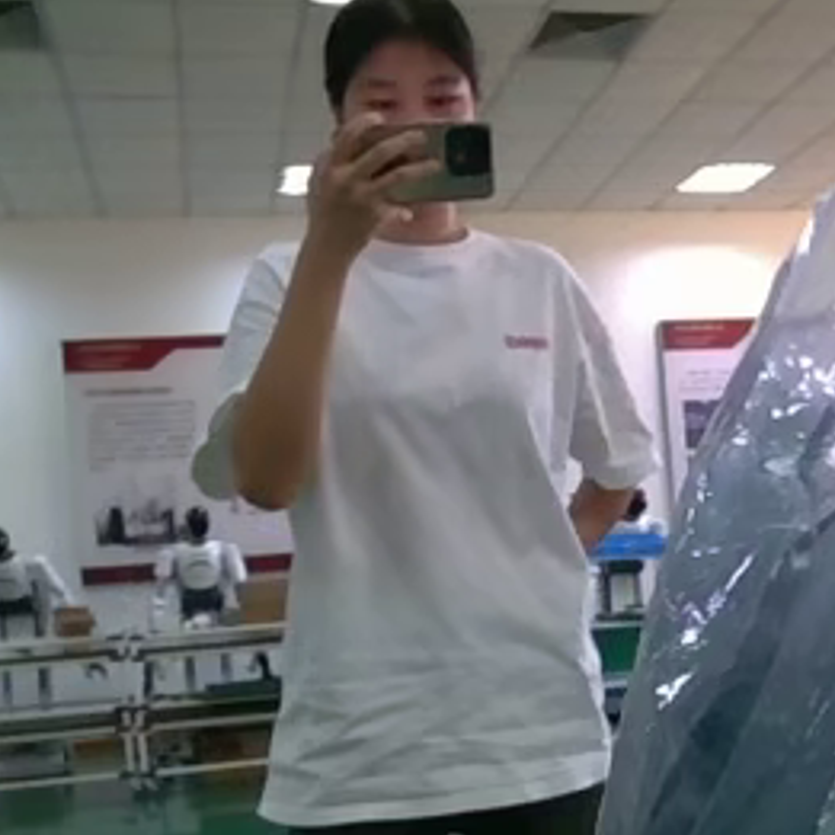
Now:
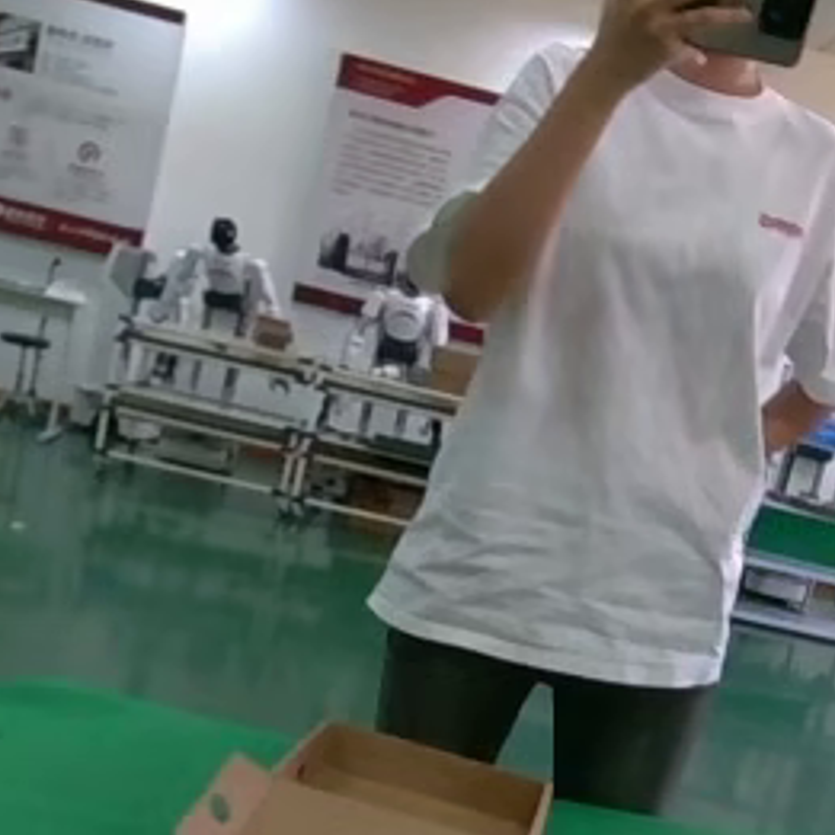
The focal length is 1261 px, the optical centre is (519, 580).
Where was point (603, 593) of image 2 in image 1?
[480, 724]
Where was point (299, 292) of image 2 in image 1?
[87, 576]
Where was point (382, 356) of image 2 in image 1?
[189, 609]
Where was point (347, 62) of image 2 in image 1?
[67, 348]
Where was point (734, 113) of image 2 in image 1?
[450, 259]
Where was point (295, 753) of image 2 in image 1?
out of view
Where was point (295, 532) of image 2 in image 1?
[156, 808]
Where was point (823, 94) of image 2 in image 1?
[520, 248]
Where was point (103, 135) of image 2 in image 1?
out of view
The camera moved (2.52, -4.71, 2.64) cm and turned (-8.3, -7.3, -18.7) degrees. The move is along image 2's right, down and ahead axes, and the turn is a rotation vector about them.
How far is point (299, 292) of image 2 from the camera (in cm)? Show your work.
Match in image 1: (87, 576)
Lens distortion: small
Corrected for the turn = (87, 576) rotated by (8.3, 7.3, 18.7) degrees = (304, 287)
Disparity in x = 304 - 299 = 5 px, too small to triangulate
Estimated depth ≈ 840.3 cm
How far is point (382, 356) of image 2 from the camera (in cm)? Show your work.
Match in image 1: (189, 609)
Lens distortion: small
Corrected for the turn = (189, 609) rotated by (8.3, 7.3, 18.7) degrees = (388, 349)
Disparity in y = 349 - 356 = -7 px, too small to triangulate
Estimated depth ≈ 776.8 cm
